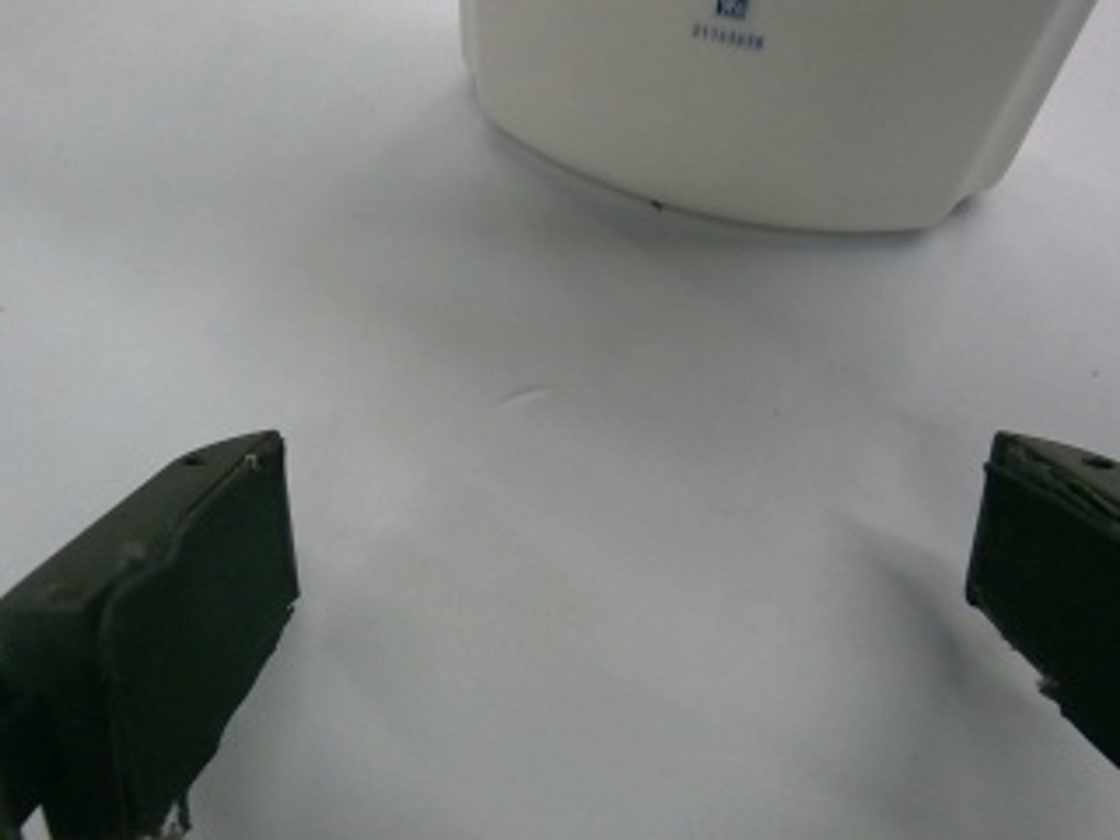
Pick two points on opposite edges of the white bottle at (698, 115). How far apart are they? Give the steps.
Real span ≈ 9.2 cm
Opposite edges: (488, 115), (1034, 115)
Span in pixels = 1034 − 488 = 546 px
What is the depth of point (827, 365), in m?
0.124
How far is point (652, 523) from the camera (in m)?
0.111
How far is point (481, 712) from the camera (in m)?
0.098
